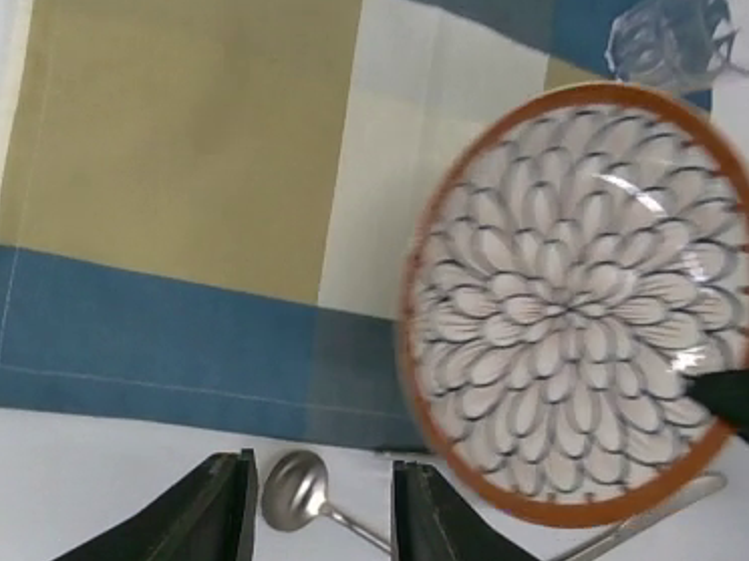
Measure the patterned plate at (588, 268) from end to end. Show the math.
Real size ≈ 19.7 cm
Opposite edges: (494, 503), (678, 103)
Size in the image = sqrt((678 - 494)^2 + (503 - 103)^2) = 440 px
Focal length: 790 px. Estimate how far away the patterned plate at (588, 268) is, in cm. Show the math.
Distance = focal length * real size / size in the image = 790 * 19.7 / 440 = 35.4 cm
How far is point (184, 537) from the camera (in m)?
0.103
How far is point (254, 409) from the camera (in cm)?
45.2
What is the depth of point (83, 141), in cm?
41.1
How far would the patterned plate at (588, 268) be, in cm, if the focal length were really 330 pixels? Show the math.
Distance = focal length * real size / size in the image = 330 * 19.7 / 440 = 14.8 cm
